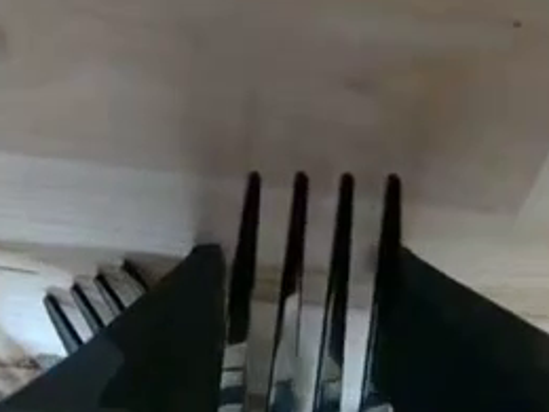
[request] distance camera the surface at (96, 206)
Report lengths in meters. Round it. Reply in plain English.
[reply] The surface at (96, 206) has a depth from the camera of 0.10 meters.
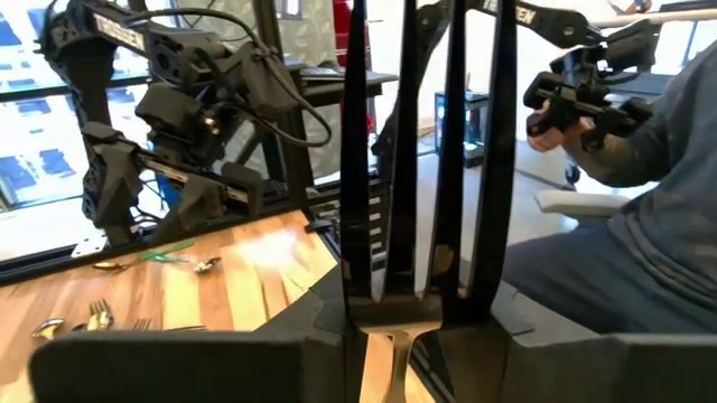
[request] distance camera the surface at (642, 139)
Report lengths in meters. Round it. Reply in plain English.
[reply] The surface at (642, 139) has a depth from the camera of 0.70 meters.
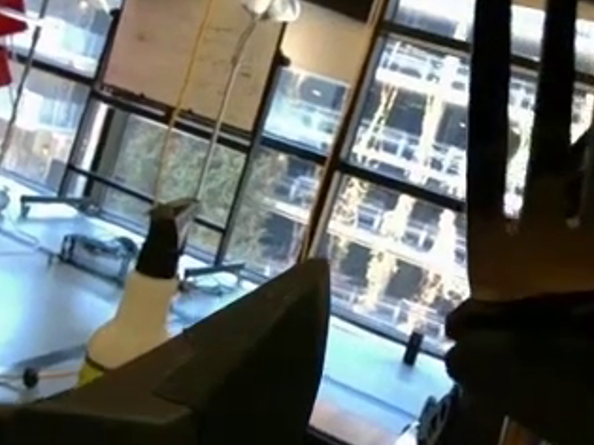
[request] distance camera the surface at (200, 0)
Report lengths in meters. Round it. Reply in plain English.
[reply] The surface at (200, 0) has a depth from the camera of 3.73 meters.
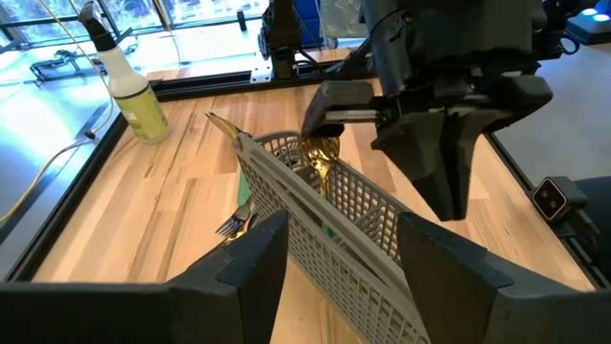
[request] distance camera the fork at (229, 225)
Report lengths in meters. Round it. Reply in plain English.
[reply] The fork at (229, 225) has a depth from the camera of 0.46 meters.
